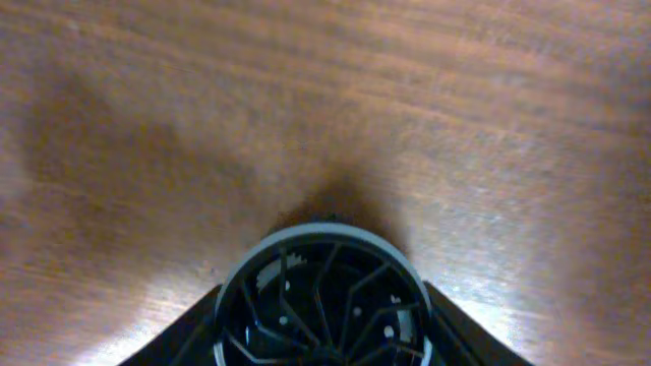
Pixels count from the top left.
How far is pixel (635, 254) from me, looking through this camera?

approximately 10.1 centimetres

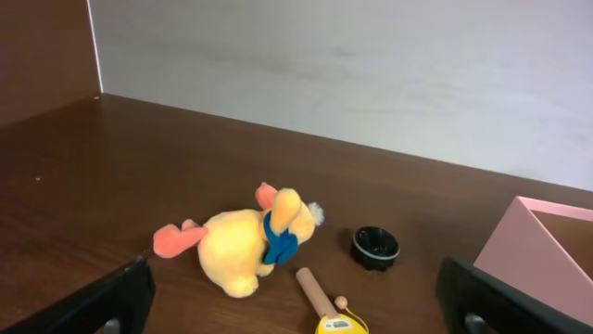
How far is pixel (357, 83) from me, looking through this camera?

approximately 56.9 centimetres

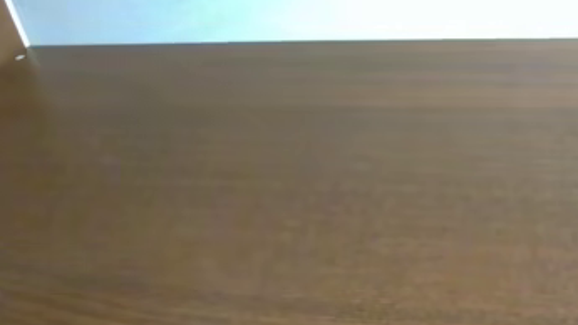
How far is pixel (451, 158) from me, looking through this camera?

approximately 40.8 centimetres

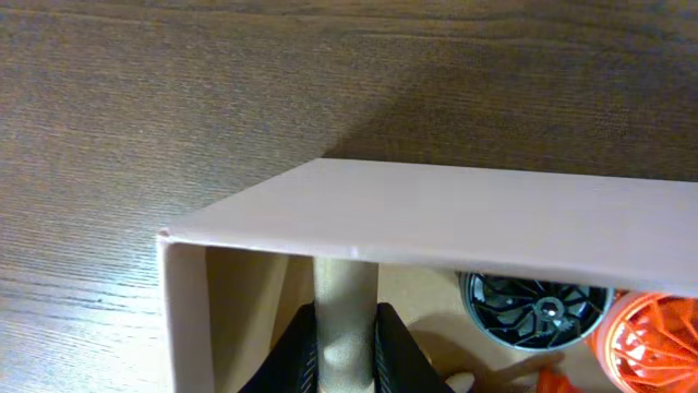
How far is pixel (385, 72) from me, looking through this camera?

approximately 14.7 centimetres

